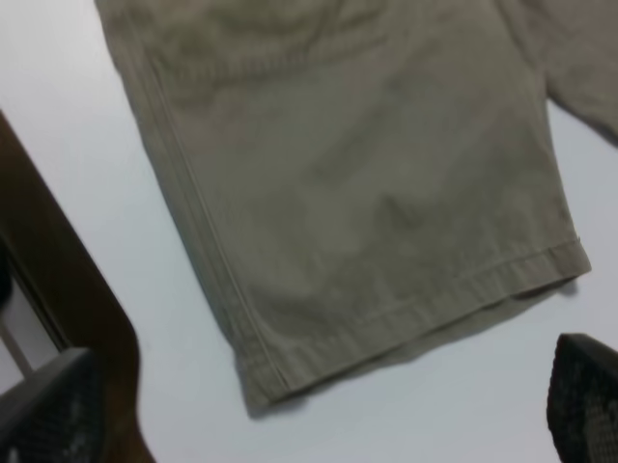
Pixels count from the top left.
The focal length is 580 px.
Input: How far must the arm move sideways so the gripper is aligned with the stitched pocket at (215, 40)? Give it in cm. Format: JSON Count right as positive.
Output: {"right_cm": -6}
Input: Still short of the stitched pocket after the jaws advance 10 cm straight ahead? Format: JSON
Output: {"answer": true}
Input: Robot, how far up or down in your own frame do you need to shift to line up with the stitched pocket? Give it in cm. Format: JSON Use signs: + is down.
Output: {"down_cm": -5}
